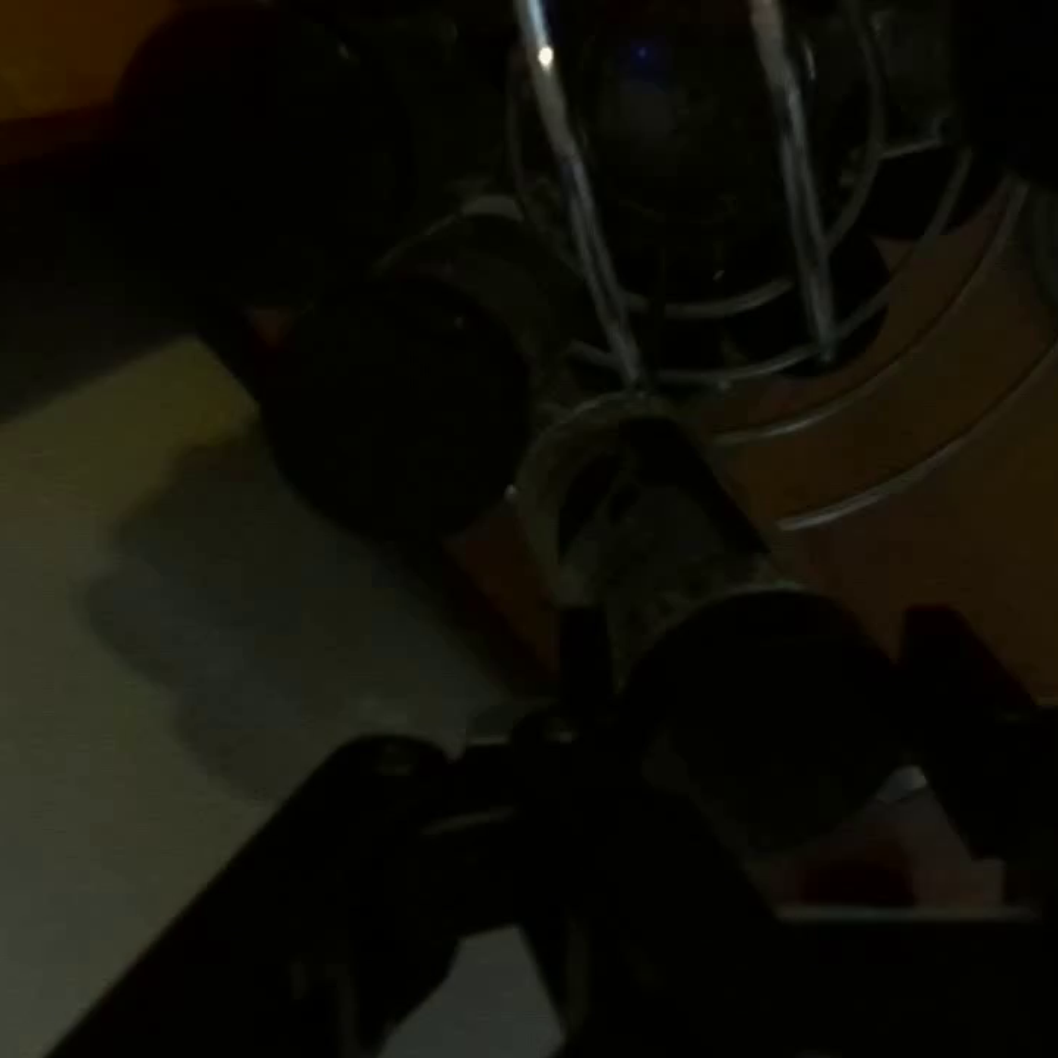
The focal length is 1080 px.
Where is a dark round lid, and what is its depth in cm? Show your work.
Location: (393, 406)
Opposite edges: (291, 337), (510, 483)
Size in pixels = √((510 - 291)² + (483 - 337)²) = 263 px
Real size ≈ 4.4 cm
Depth = focal length × real size / size in pixels = 1080 × 4.4 / 263 = 18.1 cm
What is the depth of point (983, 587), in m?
0.430
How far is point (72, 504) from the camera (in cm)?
32.8
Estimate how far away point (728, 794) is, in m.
0.160
